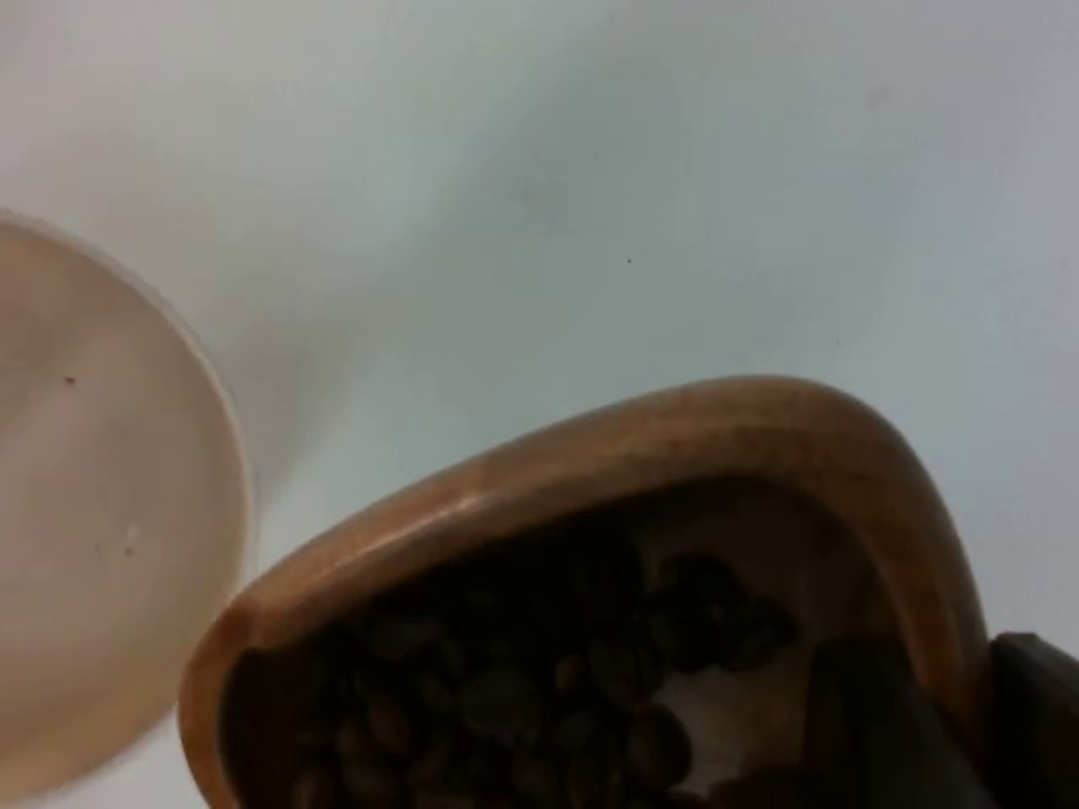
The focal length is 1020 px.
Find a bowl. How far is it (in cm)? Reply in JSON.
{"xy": [125, 498], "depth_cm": 36.6}
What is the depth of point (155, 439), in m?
0.369
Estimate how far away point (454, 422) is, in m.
0.385
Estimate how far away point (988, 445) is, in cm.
40.8
